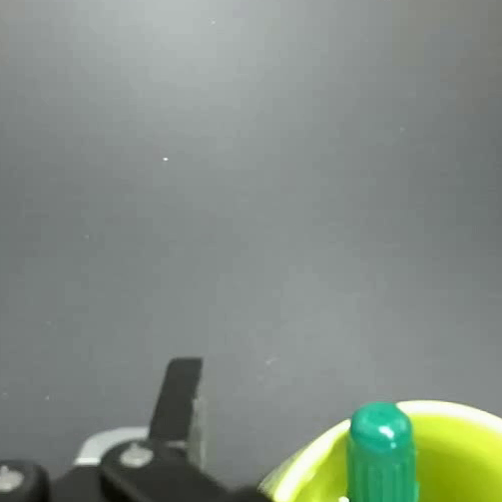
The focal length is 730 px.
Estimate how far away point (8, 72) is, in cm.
30.0
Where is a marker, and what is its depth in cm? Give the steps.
Position in the image: (381, 440)
Edges: (347, 478), (415, 475)
Size in pixels = √((415 − 347)² + (478 − 475)²) = 68 px
Real size ≈ 1.5 cm
Depth = focal length × real size ÷ size in pixels = 730 × 1.5 ÷ 68 = 16.1 cm
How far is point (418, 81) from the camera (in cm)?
32.0
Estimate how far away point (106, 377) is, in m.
0.27
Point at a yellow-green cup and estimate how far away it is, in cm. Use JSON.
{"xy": [501, 493], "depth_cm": 19.6}
